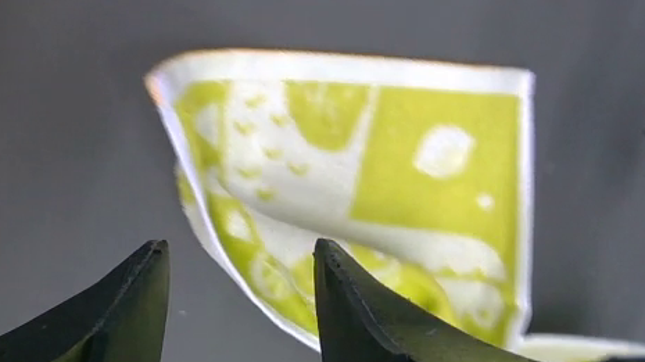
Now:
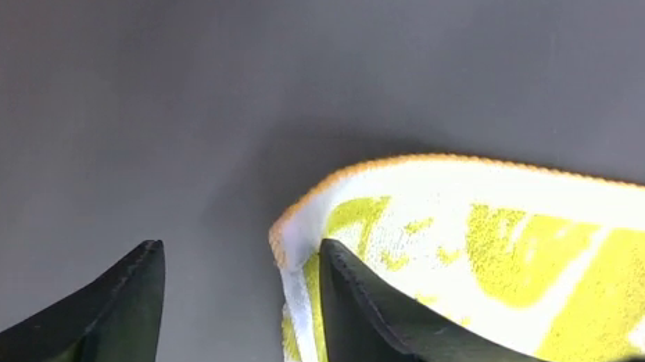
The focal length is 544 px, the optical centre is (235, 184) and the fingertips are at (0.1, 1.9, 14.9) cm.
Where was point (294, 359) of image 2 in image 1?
[191, 204]
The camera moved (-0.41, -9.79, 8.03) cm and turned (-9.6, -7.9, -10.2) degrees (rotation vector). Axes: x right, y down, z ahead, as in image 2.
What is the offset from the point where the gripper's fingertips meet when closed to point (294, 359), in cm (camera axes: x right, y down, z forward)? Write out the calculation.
In image 1: (191, 204)
Lens distortion: small
With the camera's turn undone = (191, 204) rotated by (9.6, 7.9, 10.2) degrees = (271, 111)
Parallax in y = 111 - 359 = -248 px
Pixels from centre = 111 - 184 = -73 px
Depth = (focal length * move down - pixels from centre * move ahead) / parallax = (544 * (-9.79) - (-73) * 8.03) / (-248) = (-5325.76 - (-586.19)) / (-248) = -4739.57 / (-248) = 19.1 cm
Right of the camera = (x - centre x) * depth / focal length = (294 - 235) * 19.1 / 544 = 2.1 cm
Down from the camera = (y - centre y) * depth / focal length = (359 - 184) * 19.1 / 544 = 6.1 cm
Offset = (right, down, depth) - fingertips = (2.1, 6.1, 19.1) - (0.1, 1.9, 14.9) = (2.0, 4.2, 4.2) cm
If I closed now, would that point be between the fingertips? no
